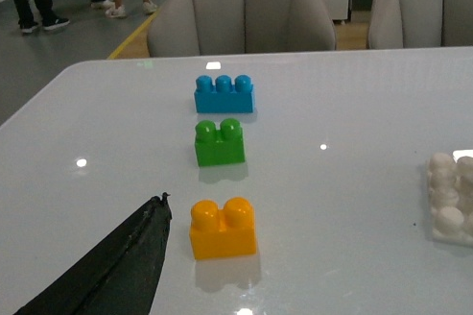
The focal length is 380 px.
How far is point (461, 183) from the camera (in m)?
0.45
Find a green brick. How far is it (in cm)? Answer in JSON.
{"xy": [220, 143], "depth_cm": 50.3}
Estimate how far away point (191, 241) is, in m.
0.37
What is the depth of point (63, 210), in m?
0.46
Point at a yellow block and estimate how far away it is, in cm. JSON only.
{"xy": [222, 227], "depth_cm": 37.0}
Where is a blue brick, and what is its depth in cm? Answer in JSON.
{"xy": [224, 94], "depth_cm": 62.2}
